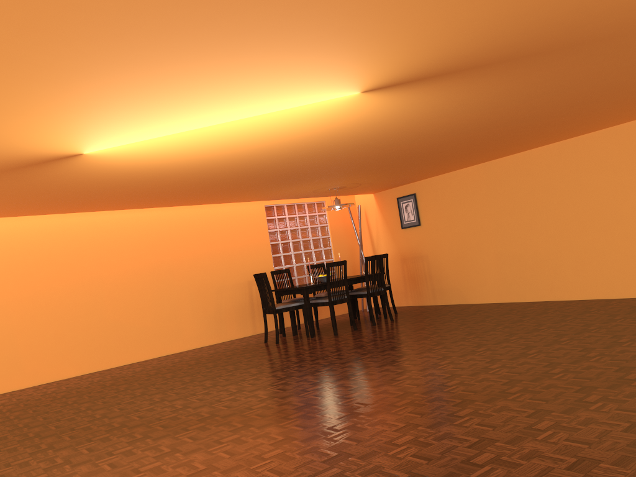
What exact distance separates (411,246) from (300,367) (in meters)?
3.72

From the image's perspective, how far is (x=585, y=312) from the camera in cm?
507

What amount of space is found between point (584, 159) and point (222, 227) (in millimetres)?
4337

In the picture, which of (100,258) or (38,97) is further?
(100,258)

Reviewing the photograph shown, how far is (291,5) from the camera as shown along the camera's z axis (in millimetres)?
1900

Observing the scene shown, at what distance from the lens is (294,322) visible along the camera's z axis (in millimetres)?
6624

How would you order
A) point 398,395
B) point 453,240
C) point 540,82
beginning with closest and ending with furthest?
point 398,395 → point 540,82 → point 453,240

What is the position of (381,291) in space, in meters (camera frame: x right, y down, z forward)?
(0.76, 0.63, 6.55)

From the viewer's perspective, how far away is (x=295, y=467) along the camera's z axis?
89.7 inches

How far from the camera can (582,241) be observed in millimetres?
5823

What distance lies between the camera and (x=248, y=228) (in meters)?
7.43

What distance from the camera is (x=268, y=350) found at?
5692mm

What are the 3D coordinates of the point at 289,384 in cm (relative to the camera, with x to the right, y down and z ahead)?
(-20, 104, 392)

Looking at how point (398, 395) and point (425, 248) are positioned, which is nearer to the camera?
point (398, 395)

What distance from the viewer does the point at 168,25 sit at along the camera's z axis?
1.91 m

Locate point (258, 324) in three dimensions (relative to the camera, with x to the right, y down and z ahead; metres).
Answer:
(-0.80, 1.15, 7.34)

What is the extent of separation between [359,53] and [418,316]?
15.2ft

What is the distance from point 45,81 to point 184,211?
15.6 ft

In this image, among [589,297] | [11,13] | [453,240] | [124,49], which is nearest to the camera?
[11,13]

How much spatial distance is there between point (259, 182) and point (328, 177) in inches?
32.6

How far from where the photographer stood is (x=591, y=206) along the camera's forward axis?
5.72 m

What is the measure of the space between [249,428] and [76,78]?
75.4 inches

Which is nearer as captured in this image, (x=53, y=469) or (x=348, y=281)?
(x=53, y=469)
